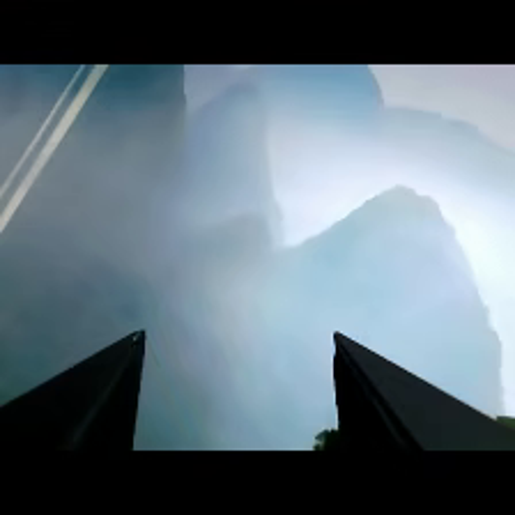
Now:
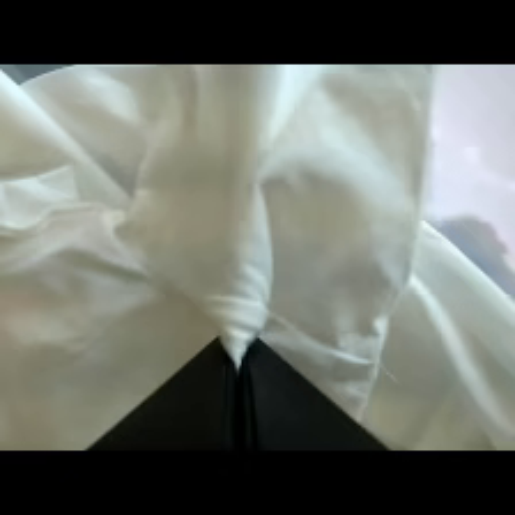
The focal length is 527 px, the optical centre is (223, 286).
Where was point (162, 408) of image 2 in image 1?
on the gripper
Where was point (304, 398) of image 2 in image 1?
on the gripper
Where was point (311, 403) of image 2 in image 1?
on the gripper
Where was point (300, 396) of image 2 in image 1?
on the gripper
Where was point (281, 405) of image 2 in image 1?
on the gripper
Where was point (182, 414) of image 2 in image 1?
on the gripper
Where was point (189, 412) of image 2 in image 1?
on the gripper
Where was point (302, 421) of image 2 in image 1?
on the gripper
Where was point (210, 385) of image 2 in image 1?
on the gripper
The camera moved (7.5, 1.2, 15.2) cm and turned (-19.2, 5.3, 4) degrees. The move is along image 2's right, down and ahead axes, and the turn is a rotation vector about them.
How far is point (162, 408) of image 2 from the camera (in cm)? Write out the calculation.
In image 1: it moves with the camera, so can't triangulate
Depth ≈ 11.3 cm
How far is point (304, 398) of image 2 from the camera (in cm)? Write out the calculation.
In image 1: it moves with the camera, so can't triangulate
Depth ≈ 11.8 cm
